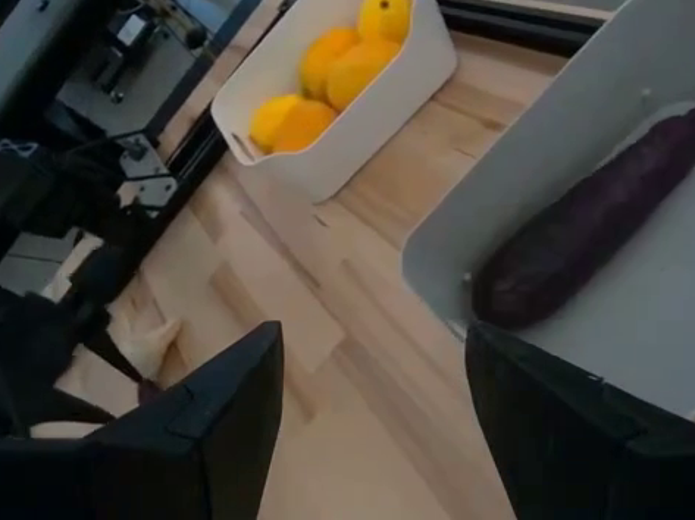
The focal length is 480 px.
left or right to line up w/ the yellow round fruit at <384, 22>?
That's right.
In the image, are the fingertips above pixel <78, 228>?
No.
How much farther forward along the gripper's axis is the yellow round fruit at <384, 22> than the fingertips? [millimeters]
Approximately 331 mm.
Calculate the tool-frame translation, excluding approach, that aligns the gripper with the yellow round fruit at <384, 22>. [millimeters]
Shift 28 mm right and 99 mm up.
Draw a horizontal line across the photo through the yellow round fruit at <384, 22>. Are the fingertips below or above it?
In the photo, the fingertips are below the yellow round fruit at <384, 22>.
